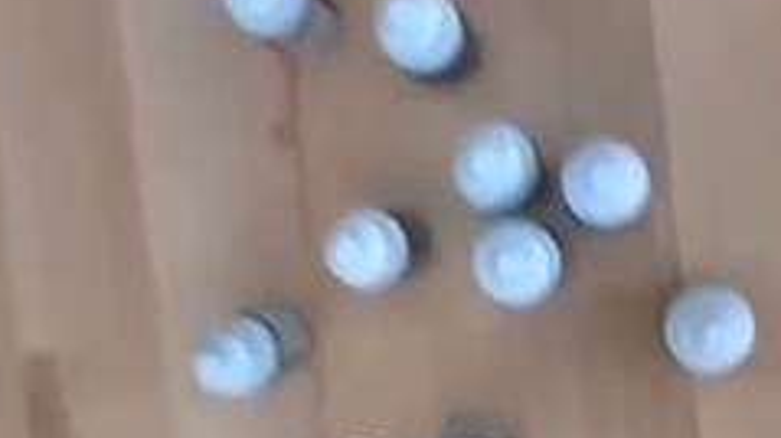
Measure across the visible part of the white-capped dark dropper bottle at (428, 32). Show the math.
Real span ≈ 1.8 cm
Opposite edges: (398, 63), (458, 3)
Span in the image = √((458 - 398)² + (63 - 3)²) = 85 px
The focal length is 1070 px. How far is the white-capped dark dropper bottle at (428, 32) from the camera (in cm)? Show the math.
Distance from the camera = focal length × real span / span in the image = 1070 × 1.8 / 85 = 22.7 cm
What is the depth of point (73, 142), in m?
0.289
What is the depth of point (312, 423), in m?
0.278
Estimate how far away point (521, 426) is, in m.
0.264
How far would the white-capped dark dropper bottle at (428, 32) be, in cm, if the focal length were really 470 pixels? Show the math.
Distance from the camera = focal length × real span / span in the image = 470 × 1.8 / 85 = 10.0 cm
